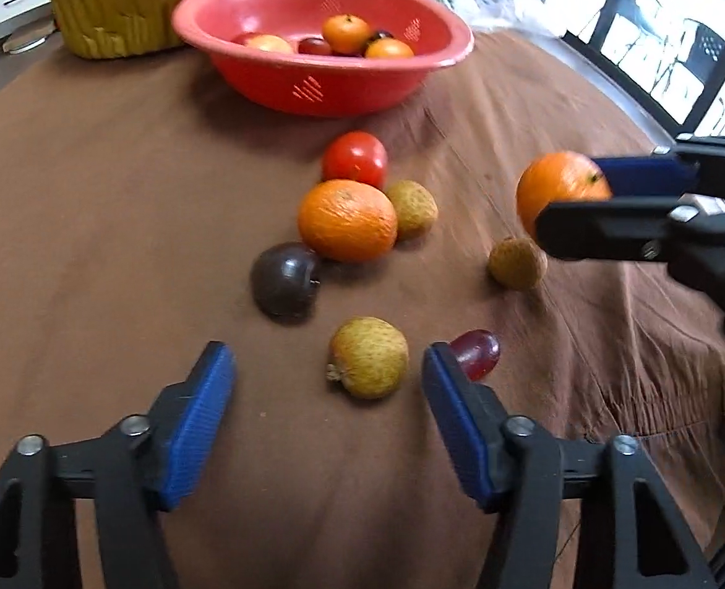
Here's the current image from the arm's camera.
I want the depth gap: how far behind the surface at (26, 393) is the surface at (62, 206)?
4.4 centimetres

Give the depth of the surface at (177, 219) relative to the camera.
15.9 centimetres

Estimate how far from the lens the surface at (420, 326) is.
15.5 centimetres

How far off is the surface at (198, 164) from whoever took this picture?
17.8 centimetres

How much is the distance from the surface at (420, 326) to the surface at (177, 219)?
11.9 centimetres

What's the distance from my viewpoint to the surface at (494, 326)?
16.1 centimetres

Estimate the camera's range to the surface at (154, 128).
18.7 centimetres

Straight-line distance, the surface at (62, 206) to the surface at (198, 164)?
8.0 centimetres

